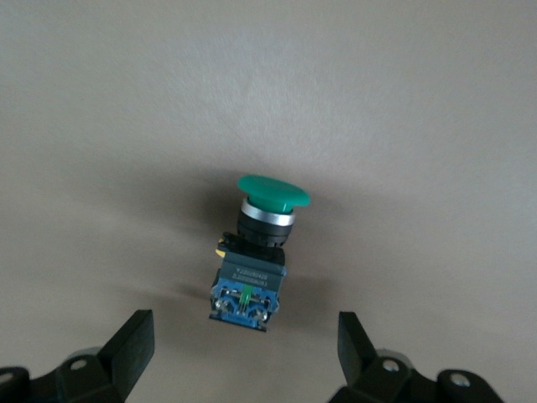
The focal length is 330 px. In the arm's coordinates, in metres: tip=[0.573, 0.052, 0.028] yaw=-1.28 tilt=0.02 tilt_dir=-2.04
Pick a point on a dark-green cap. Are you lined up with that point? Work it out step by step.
Dark-green cap: at (271, 195)
Spot straight below the gripper: (249, 314)
Error right in the image ≈ 0.012 m
Error up in the image ≈ 0.063 m
Image right, in the arm's axes = (cos(yaw), sin(yaw)) = (cos(-1.28), sin(-1.28)) = (0.287, -0.958)
Image up, in the arm's axes = (-sin(yaw), cos(yaw)) = (0.958, 0.287)
Move = error right * image right + error up * image up = 0.012 * (0.287, -0.958) + 0.063 * (0.958, 0.287) = (0.064, 0.007) m
Target = tip + move = (0.573, 0.052) + (0.064, 0.007) = (0.637, 0.059) m
Distance to move = sqrt(0.064^2 + 0.007^2) = 0.064 m
Lined up (within 0.02 m)? 0.064 >= 0.02, so no
